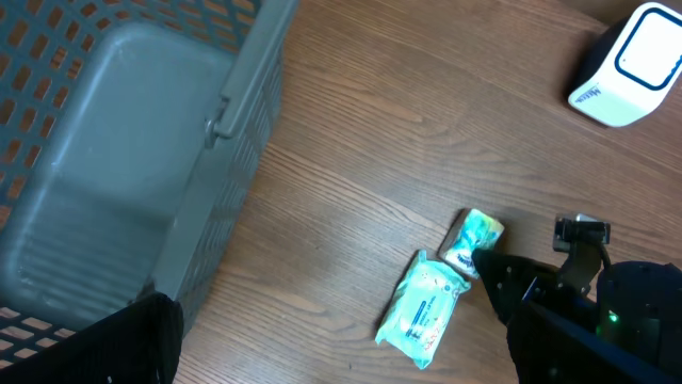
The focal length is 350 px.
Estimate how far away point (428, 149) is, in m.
0.465
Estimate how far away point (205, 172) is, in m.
0.187
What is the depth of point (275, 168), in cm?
44.8
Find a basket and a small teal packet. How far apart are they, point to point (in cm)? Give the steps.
Basket: pixel (141, 79), depth: about 42.4 cm
Small teal packet: pixel (432, 286), depth: about 42.8 cm
Offset in the image plane: about 44.1 cm
Depth offset = 42.8 - 42.4 = 0.4 cm
Total distance = sqrt(offset in the image plane^2 + depth offset^2) = sqrt(44.1^2 + 0.4^2) = 44.1 cm
